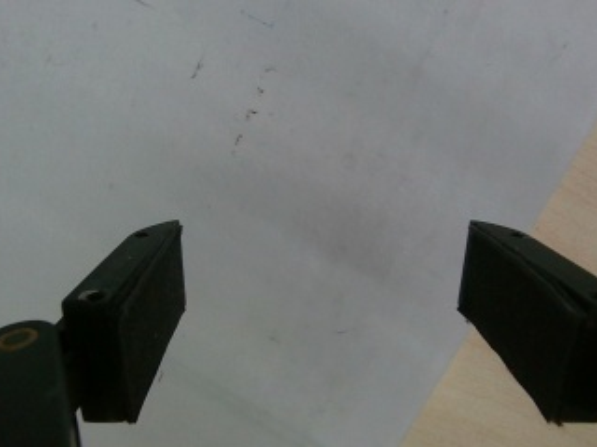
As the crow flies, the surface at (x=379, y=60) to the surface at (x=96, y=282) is 12.8 cm.
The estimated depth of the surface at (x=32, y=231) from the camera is 17.1 cm.
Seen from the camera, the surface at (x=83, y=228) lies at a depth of 16.9 cm.
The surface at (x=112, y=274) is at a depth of 7.3 cm.
